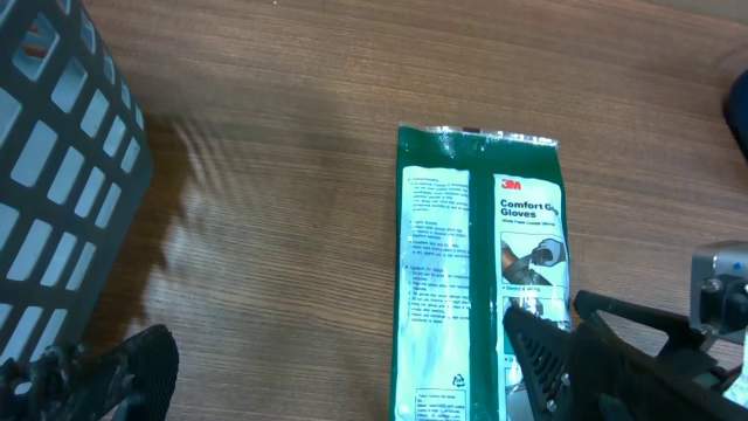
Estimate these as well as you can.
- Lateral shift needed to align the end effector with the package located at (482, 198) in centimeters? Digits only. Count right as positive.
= 8.1
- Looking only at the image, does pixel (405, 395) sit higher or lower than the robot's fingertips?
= lower
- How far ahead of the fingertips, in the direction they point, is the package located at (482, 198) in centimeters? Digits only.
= 19.1
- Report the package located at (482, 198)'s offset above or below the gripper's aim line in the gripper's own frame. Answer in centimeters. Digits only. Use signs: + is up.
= -4.5
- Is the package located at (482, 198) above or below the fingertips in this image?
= above
